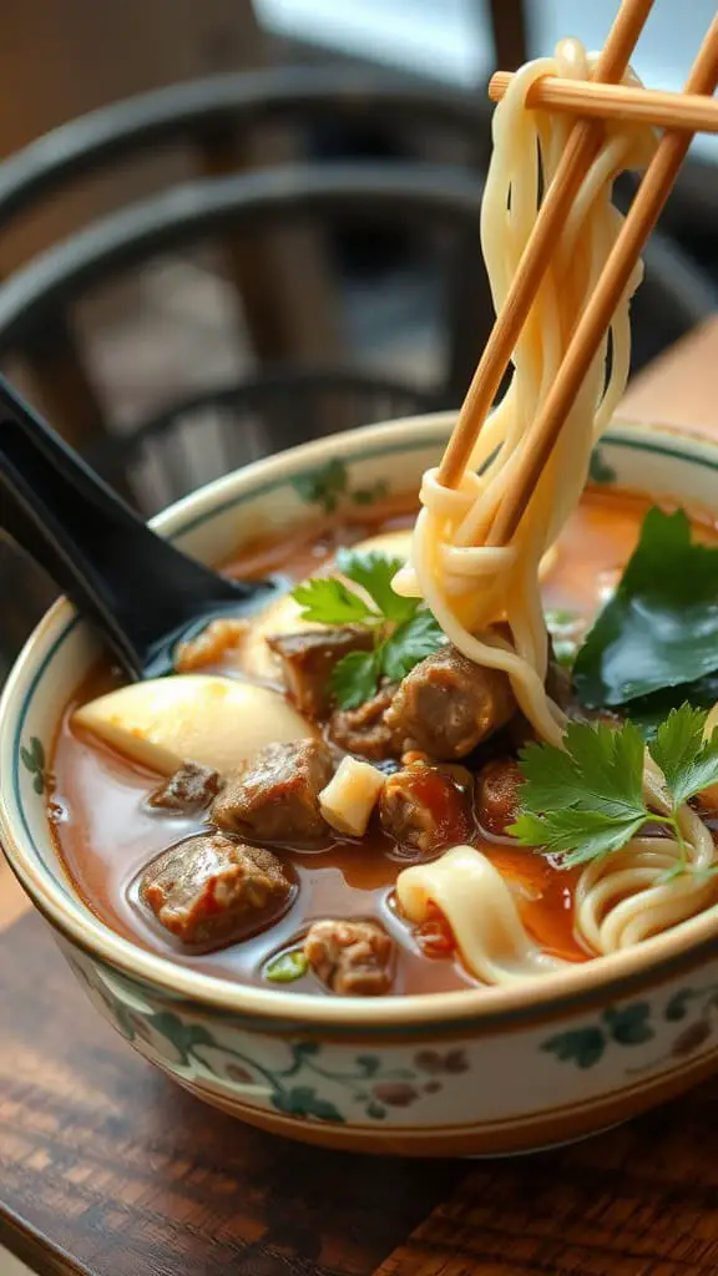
Find the true width of the cilantro sprig near column 377, row 617. (Unit: centimetres)
3.4 cm

Width across the beef chunk near column 215, row 890, please. (Unit: centimetres)
3.3 cm

Estimate how far the cilantro sprig near column 377, row 617 lies from the beef chunk near column 215, row 890 in the physical scene. (Unit: centimetres)
9.2 cm

